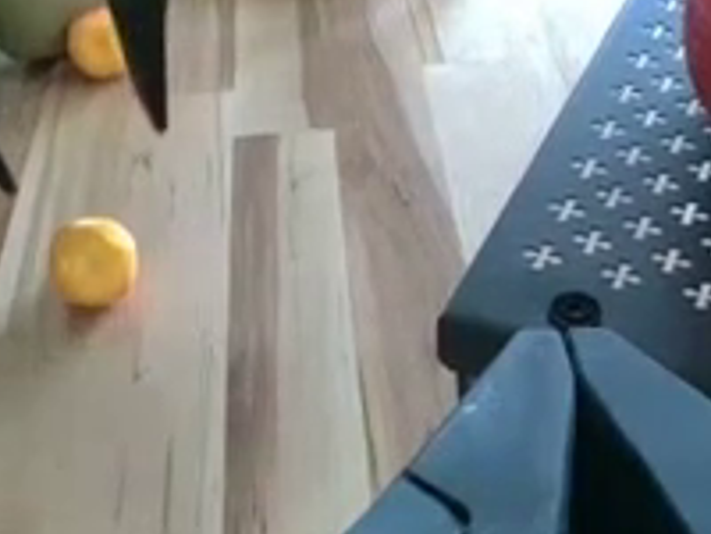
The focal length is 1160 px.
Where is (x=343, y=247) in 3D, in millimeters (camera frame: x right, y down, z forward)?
(-3, -8, 448)

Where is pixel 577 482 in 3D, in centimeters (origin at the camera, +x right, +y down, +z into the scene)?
(1.7, 1.6, 8.8)

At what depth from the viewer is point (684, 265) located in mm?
220

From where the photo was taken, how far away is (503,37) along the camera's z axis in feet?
1.853

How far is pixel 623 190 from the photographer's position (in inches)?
9.45

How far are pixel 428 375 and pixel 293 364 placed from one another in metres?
0.046

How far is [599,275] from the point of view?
8.67 inches

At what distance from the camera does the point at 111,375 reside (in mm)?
404

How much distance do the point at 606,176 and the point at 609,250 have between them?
2.5 cm

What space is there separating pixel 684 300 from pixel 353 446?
17.7 cm

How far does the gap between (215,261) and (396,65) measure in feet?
0.517

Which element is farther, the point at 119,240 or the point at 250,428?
the point at 119,240

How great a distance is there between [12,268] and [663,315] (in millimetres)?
305

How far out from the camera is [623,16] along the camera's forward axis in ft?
0.979

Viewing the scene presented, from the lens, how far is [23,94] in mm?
551

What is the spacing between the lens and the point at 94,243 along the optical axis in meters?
0.422

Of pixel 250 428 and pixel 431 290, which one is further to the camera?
pixel 431 290

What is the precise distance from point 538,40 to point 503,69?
3.3 centimetres

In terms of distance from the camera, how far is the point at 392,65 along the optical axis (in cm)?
55.0

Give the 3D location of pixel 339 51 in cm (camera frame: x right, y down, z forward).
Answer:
(-0.6, -10.6, 56.2)
